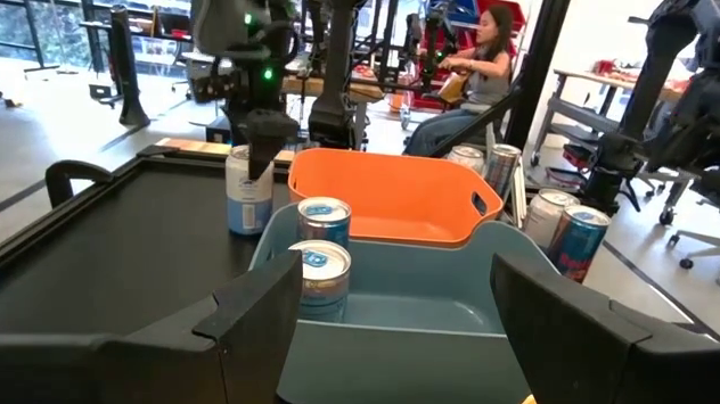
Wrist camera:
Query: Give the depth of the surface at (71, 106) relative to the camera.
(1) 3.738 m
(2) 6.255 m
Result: 1
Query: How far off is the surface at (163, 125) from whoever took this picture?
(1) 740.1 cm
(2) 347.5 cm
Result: 2
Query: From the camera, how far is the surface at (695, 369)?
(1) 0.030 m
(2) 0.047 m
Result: 2
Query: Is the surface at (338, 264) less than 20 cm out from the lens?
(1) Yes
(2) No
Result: 2
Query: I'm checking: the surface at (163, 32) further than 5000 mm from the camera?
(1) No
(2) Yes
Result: 1
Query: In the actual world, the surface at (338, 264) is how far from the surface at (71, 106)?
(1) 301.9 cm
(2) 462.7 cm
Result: 2
